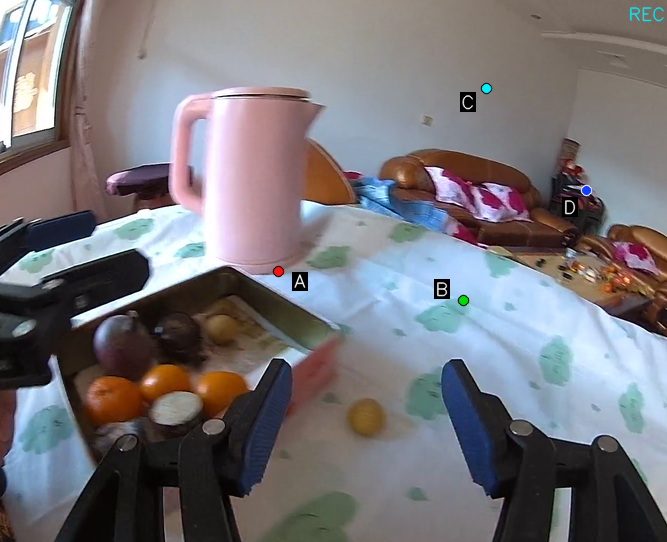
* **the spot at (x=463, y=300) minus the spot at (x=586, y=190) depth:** -2497 millimeters
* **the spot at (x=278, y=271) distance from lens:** 407 millimeters
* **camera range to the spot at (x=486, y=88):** 2632 millimeters
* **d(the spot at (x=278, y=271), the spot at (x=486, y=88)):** 3393 millimeters
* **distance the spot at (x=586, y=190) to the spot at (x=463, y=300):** 3994 millimeters
